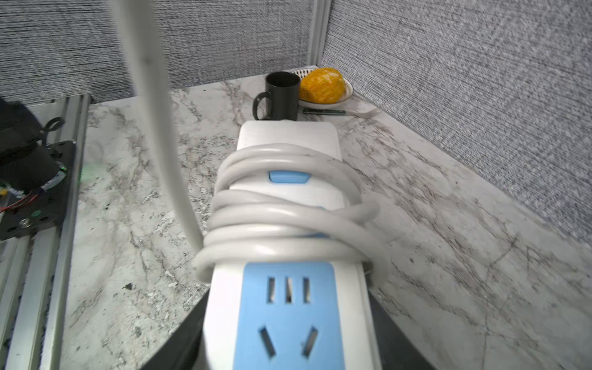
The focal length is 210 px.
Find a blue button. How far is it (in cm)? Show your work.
Pixel: (289, 176)
Edge pixels: (268, 176), (309, 177)
Size in the image = √((309 - 268)² + (177 - 176)²) = 41 px
True size ≈ 1.7 cm
Distance from the camera = focal length × true size / size in the image = 210 × 1.7 / 41 = 8.7 cm
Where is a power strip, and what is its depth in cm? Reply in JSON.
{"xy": [289, 319], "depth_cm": 6.2}
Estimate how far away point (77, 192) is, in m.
0.361
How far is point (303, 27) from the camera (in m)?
0.750
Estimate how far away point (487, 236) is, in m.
0.353
